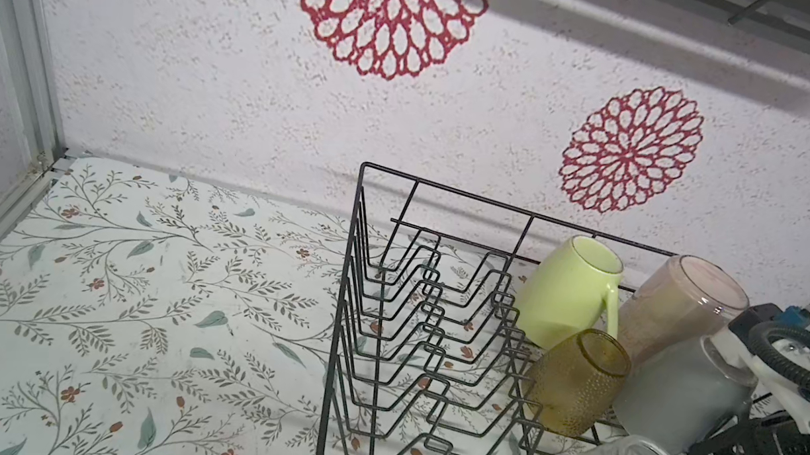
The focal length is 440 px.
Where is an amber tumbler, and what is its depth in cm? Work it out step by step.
Position in the image: (580, 373)
Edge pixels: (537, 418), (619, 343)
Size in the image = sqrt((619 - 537)^2 + (418 - 343)^2) = 111 px
True size ≈ 10.0 cm
Distance = focal length * true size / size in the image = 440 * 10.0 / 111 = 39.6 cm
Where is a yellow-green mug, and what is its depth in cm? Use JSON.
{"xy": [566, 296], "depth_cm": 46.2}
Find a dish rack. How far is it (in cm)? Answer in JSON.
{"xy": [429, 431], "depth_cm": 41.2}
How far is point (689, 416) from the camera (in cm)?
41.2
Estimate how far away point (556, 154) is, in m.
0.59
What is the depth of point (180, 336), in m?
0.42
